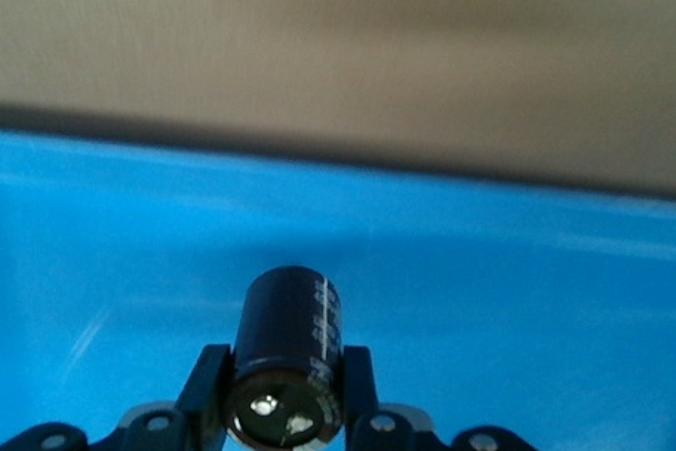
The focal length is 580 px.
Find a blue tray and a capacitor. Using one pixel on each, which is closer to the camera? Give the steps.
Blue tray: pixel (34, 279), depth ≈ 20.1 cm
Capacitor: pixel (280, 407), depth ≈ 13.4 cm
Compare the depths: 13.4 < 20.1
Answer: capacitor
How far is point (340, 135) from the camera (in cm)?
17.6
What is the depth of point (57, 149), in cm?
15.1
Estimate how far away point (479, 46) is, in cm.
16.4
